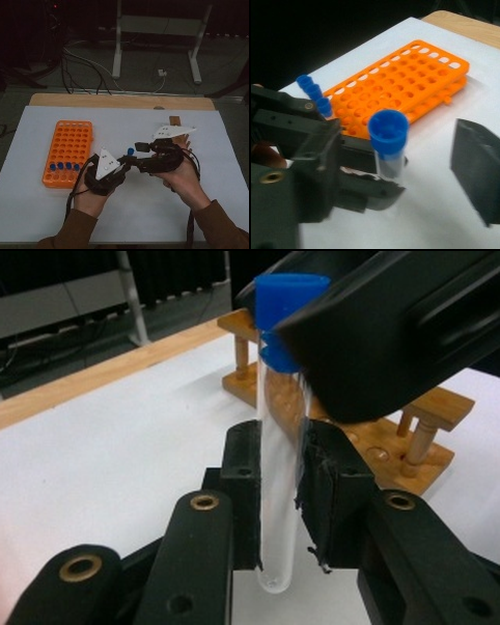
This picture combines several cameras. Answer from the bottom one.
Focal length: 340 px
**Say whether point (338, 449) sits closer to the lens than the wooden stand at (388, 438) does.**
yes

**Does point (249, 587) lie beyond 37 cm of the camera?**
no

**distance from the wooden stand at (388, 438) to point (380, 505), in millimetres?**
262

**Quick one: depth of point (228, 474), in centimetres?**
7.6

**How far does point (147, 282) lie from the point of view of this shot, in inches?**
86.0

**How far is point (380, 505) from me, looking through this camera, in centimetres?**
6.8

